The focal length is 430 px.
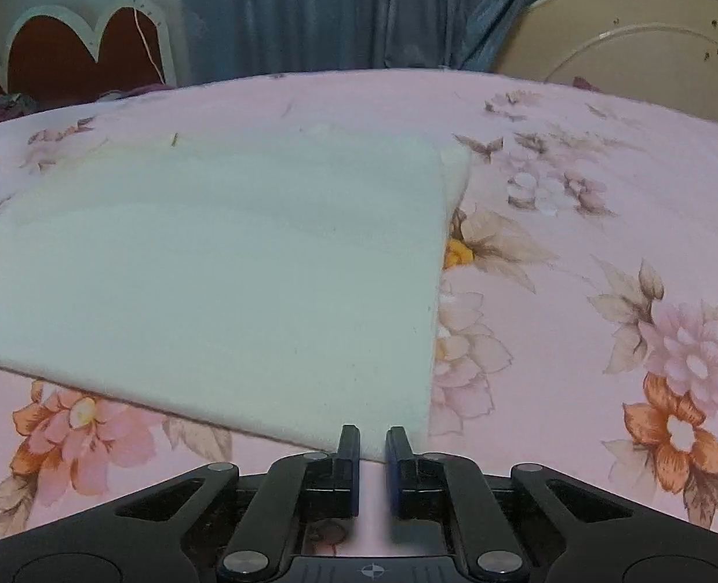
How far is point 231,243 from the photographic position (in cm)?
26.2

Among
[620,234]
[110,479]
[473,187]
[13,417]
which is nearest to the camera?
[110,479]

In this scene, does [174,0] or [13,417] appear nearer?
[13,417]

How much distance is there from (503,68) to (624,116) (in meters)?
1.138

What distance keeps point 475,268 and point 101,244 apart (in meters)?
0.258

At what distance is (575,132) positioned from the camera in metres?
0.419

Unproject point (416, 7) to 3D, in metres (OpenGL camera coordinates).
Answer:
(0.194, 1.044, -1.316)

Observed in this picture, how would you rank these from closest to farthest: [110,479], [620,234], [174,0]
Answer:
[110,479] → [620,234] → [174,0]

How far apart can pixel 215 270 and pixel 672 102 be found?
192.7 cm

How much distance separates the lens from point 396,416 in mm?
170

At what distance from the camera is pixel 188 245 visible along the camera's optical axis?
26.3 cm

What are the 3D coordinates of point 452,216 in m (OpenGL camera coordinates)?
(0.063, 0.052, -0.286)

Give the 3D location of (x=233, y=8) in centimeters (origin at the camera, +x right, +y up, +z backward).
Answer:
(-48.1, 109.0, -133.6)

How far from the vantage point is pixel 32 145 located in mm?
462

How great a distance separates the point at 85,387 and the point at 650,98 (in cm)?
196.2

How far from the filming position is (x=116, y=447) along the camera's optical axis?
16.1 centimetres

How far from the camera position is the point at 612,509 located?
0.207 ft

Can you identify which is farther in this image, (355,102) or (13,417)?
(355,102)

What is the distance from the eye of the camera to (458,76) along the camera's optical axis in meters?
0.530

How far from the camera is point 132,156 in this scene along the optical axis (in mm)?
394

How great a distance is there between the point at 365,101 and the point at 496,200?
0.232 m

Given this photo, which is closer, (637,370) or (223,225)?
(637,370)

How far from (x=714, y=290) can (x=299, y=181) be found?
313 mm
